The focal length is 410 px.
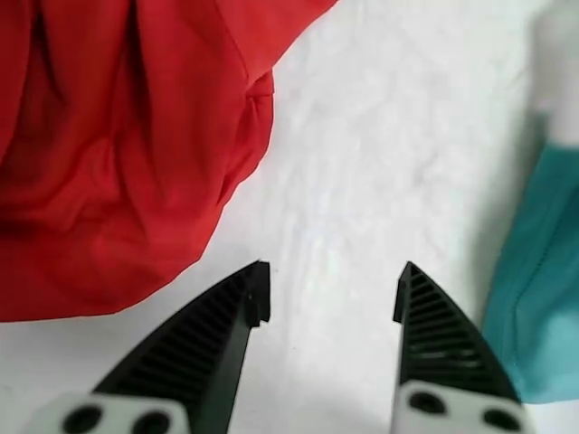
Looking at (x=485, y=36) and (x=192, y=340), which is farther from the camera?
(x=485, y=36)

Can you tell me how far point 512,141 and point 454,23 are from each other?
54 mm

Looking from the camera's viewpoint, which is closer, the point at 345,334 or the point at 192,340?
the point at 192,340

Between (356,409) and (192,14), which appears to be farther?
(356,409)

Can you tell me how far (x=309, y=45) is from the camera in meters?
0.156

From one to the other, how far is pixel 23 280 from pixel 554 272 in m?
0.212

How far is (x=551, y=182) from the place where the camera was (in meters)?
0.169

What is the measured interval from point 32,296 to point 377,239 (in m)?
0.145

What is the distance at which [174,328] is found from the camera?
0.325ft

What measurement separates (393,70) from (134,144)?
10.5cm

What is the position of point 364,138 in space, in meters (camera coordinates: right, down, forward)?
(0.031, -0.032, 0.170)

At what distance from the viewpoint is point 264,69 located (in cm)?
14.4

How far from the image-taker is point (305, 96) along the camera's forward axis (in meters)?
0.163

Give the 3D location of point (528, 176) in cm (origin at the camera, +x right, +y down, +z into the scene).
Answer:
(10.3, -1.7, 17.7)

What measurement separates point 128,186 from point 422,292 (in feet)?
0.380

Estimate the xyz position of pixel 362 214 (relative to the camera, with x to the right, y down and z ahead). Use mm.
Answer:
(33, -1, 183)

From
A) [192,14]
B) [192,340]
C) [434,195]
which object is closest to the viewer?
[192,340]

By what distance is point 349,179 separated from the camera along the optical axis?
17.7 cm

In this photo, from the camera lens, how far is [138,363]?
8.8 cm

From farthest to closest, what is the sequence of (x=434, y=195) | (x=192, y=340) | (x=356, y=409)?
(x=356, y=409), (x=434, y=195), (x=192, y=340)

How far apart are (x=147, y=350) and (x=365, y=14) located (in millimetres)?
135

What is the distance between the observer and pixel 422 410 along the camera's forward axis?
0.245 feet

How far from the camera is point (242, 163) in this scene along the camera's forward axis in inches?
6.34
